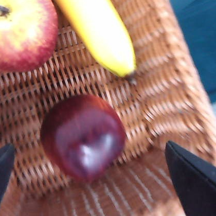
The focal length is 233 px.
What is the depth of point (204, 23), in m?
0.24
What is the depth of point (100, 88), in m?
0.22
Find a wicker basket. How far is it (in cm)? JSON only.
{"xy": [168, 97], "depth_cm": 19.2}
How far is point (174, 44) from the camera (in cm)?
17.7
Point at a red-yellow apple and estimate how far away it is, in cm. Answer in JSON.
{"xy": [6, 20], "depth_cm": 14.9}
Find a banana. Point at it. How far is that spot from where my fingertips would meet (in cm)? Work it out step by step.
Where the fingertips would meet: pixel (92, 148), depth ≈ 12.3 cm
Banana: pixel (92, 20), depth ≈ 18.4 cm
Forward = object depth - fingertip depth = 18.4 - 12.3 = 6.1 cm
Right of the fingertips ≈ 0.0 cm
Down from the fingertips ≈ -8.7 cm
Straight-line distance = √(forward² + right² + down²) = √(6.1² + 0.0² + (-8.7)²) = 10.6 cm
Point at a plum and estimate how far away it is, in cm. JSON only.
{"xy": [83, 136], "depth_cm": 15.3}
